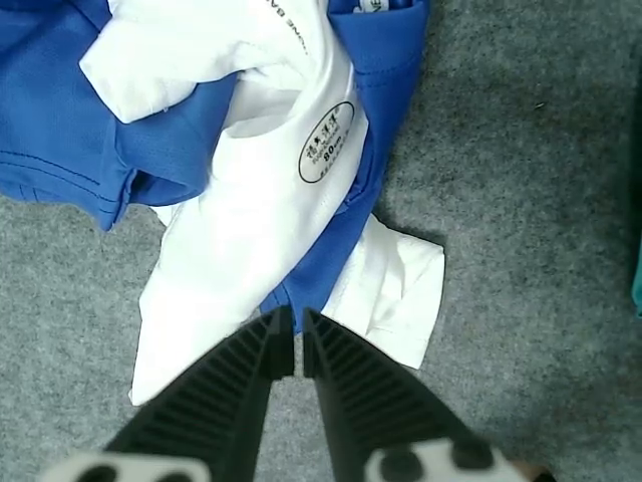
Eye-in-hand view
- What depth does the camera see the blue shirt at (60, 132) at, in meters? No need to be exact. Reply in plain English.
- Seen from the camera, the blue shirt at (60, 132) lies at a depth of 0.21 m.
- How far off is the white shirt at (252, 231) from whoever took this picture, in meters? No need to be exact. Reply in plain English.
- The camera depth at the white shirt at (252, 231) is 0.17 m.
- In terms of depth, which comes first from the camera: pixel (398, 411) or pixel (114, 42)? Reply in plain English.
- Between pixel (398, 411) and pixel (114, 42), the one more in the foreground is pixel (398, 411).
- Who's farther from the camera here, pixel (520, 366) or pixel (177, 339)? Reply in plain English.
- As for pixel (520, 366) and pixel (177, 339), the farther away is pixel (520, 366).
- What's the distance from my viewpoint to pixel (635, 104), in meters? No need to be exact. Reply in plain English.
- Measured from the camera, pixel (635, 104) is 0.21 m away.
